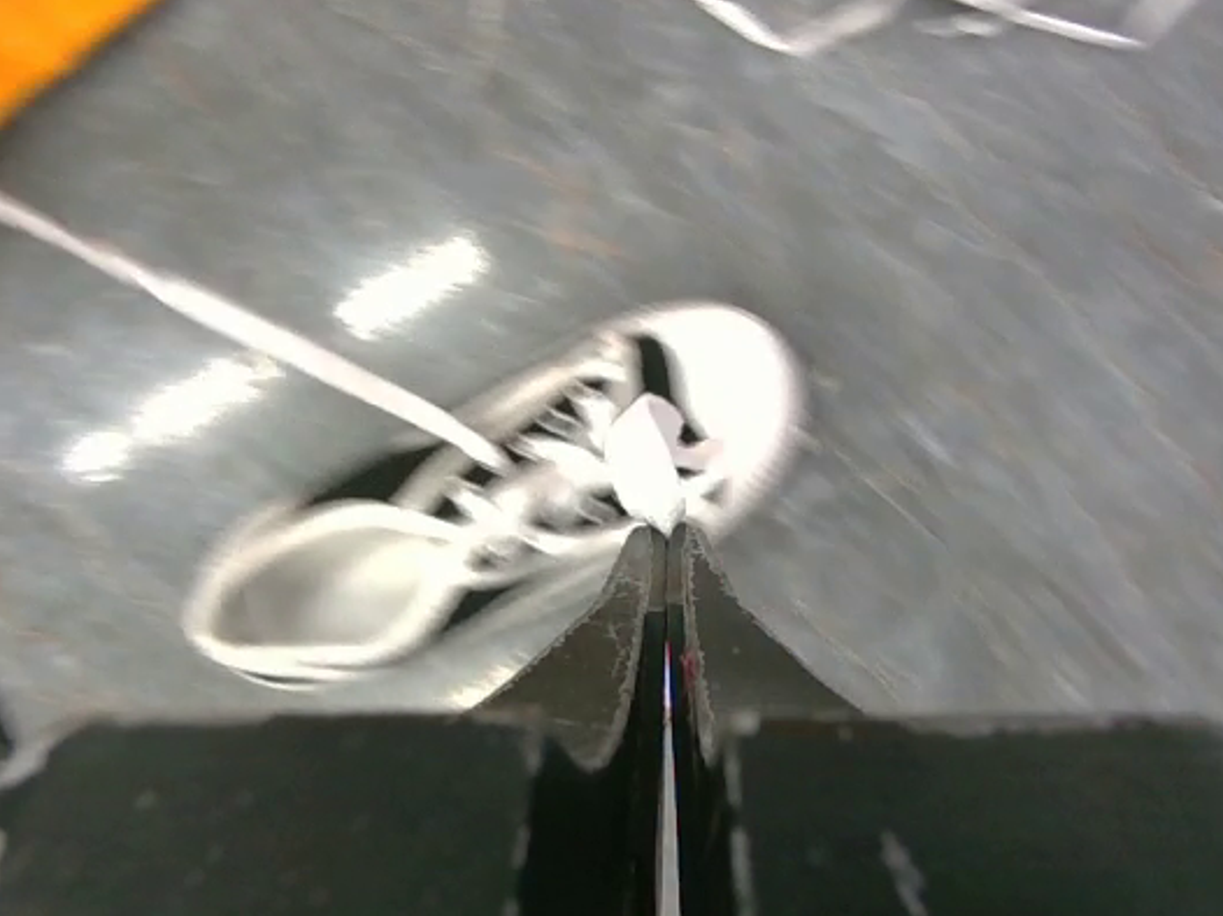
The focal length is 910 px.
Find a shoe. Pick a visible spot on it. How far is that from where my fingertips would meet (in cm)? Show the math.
Where the fingertips would meet: at (670, 552), depth ≈ 14.9 cm
Shoe: at (508, 540), depth ≈ 31.4 cm
Ahead = object depth - fingertip depth = 31.4 - 14.9 = 16.5 cm
Right of the fingertips ≈ -5.8 cm
Down from the fingertips ≈ 1.9 cm
Straight-line distance = √(ahead² + right² + down²) = √(16.5² + (-5.8)² + 1.9²) = 17.6 cm
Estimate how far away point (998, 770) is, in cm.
3.3
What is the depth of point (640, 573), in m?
0.12
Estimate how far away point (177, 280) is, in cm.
38.3
